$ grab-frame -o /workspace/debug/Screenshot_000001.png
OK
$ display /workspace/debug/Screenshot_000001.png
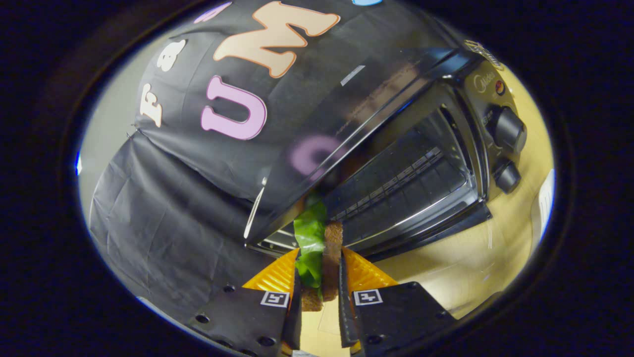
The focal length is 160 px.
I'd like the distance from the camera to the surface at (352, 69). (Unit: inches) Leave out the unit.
14.9
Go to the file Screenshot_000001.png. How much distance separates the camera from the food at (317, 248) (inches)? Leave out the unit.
4.5
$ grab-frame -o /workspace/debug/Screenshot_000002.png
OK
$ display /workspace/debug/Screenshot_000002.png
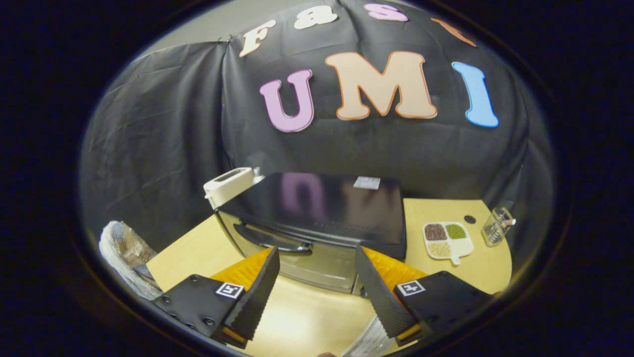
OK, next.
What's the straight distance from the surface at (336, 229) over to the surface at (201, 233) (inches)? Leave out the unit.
21.6
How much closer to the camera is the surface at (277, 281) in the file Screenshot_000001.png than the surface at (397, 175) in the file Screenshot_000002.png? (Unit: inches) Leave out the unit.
19.5
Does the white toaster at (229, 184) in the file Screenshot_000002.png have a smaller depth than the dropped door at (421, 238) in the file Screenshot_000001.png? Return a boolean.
false
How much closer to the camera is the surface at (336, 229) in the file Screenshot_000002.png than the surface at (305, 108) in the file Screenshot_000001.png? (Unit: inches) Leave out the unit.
12.7
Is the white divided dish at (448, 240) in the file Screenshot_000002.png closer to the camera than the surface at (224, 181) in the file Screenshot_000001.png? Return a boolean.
true
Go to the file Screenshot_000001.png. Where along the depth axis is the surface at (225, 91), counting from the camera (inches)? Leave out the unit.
17.0
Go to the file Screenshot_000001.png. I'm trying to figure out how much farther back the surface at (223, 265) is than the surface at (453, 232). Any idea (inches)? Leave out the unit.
19.1
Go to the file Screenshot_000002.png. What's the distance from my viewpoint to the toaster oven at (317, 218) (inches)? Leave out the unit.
8.6
